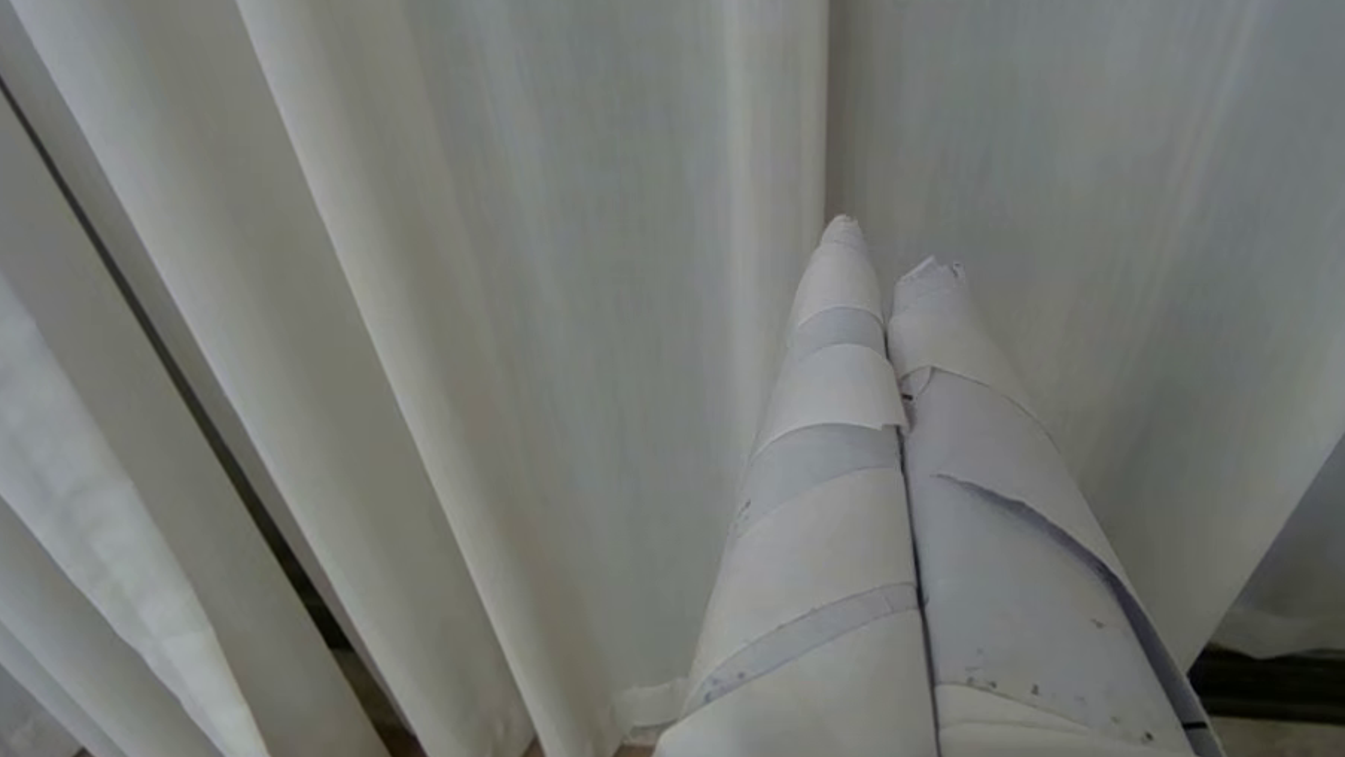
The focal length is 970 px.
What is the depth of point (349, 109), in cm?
50.7
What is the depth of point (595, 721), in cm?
93.8
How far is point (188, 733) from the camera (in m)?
0.762
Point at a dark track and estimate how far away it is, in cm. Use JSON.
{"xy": [1320, 689], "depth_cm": 99.3}
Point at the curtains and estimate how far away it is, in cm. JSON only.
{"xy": [517, 271], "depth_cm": 62.9}
